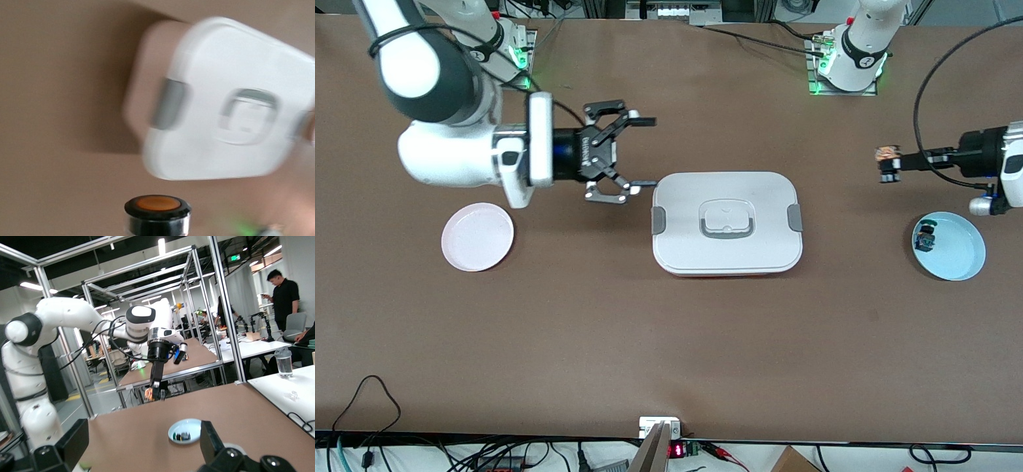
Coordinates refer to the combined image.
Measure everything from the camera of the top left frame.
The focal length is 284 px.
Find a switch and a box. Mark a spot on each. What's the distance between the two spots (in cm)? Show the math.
Switch: pixel (156, 224), depth: about 13.4 cm
Box: pixel (229, 119), depth: about 42.7 cm
Gap across the image: about 12.5 cm
Depth gap = 42.7 - 13.4 = 29.3 cm
Total distance = sqrt(gap across the image^2 + depth gap^2) = sqrt(12.5^2 + 29.3^2) = 31.9 cm
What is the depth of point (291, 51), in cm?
42.5
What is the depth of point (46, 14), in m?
0.37
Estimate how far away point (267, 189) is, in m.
0.96
